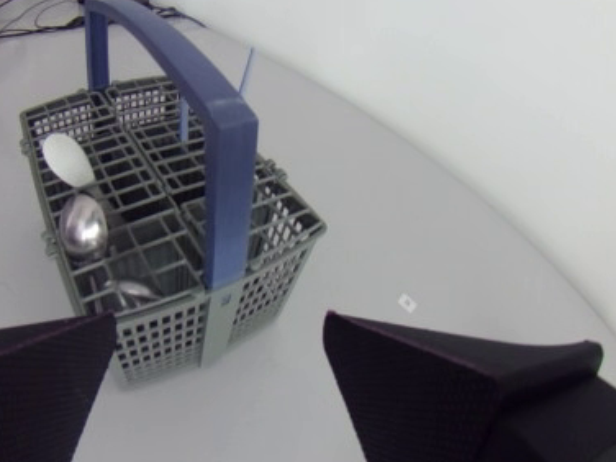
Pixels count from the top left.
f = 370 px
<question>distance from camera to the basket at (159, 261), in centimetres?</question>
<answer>18.2 cm</answer>
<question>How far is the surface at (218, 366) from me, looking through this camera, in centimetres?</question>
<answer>26.6 cm</answer>
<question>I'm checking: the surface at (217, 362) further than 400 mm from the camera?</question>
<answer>no</answer>
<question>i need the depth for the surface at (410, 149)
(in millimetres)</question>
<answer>558 mm</answer>
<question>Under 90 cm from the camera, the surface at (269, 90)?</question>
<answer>yes</answer>
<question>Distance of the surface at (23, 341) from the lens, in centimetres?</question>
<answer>5.2 cm</answer>
